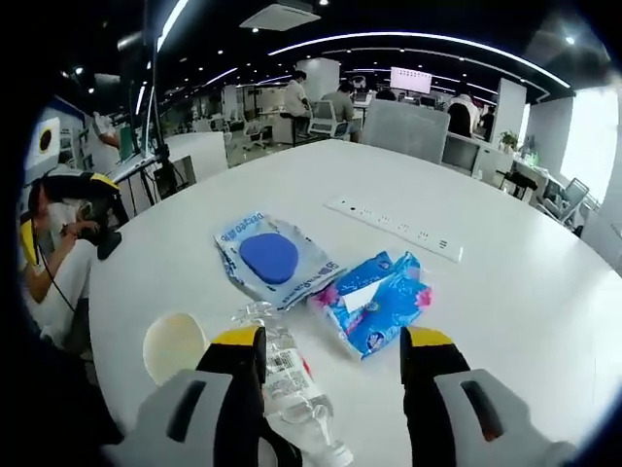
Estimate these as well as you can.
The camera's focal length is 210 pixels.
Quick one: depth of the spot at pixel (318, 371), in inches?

7.4

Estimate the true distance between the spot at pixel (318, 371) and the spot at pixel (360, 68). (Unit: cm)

552.4

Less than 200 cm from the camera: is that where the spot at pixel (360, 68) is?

no

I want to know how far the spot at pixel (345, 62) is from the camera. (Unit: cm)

371.9

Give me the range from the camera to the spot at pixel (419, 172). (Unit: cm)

68.3

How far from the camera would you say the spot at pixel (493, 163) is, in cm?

201.6

